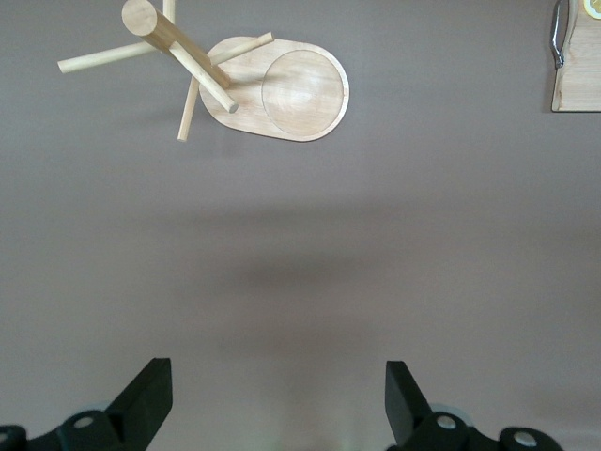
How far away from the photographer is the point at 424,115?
21.54 inches

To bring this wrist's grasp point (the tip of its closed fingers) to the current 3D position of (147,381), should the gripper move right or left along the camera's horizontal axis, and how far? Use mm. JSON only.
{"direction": "left", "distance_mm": 45}

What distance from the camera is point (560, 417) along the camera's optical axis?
685 mm

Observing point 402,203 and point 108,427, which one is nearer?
point 108,427

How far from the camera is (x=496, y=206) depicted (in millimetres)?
583

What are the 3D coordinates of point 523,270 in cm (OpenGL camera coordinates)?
(37.2, -6.9, -61.1)

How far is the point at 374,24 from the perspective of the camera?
516 mm

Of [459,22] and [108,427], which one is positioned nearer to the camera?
[108,427]

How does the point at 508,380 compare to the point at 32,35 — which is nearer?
the point at 32,35

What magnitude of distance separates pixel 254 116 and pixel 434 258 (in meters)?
0.367

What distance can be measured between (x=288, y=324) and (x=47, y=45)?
1.822 ft

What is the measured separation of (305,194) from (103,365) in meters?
0.470

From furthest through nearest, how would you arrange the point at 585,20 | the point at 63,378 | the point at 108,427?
1. the point at 63,378
2. the point at 585,20
3. the point at 108,427

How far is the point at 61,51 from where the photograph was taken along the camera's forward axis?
51.6 cm

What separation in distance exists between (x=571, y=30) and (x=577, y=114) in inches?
4.68

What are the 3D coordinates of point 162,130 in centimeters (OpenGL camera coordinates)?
(-21.1, 14.9, -54.5)

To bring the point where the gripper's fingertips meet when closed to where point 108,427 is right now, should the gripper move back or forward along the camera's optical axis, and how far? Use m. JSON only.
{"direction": "back", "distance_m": 0.063}

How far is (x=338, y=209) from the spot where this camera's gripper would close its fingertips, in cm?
43.1

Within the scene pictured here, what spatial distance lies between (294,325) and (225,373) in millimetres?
155

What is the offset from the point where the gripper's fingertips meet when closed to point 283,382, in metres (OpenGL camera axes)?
(-0.026, -0.215, -0.491)

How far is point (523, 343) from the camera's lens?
64.5cm

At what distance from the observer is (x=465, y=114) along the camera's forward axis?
1.798ft

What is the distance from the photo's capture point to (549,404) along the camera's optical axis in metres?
0.677

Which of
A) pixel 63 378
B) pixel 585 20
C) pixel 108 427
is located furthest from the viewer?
pixel 63 378

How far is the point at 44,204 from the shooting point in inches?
22.33

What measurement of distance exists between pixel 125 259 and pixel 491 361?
2.171ft

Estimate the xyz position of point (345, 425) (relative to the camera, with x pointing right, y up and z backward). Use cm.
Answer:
(7.8, -36.8, -68.0)
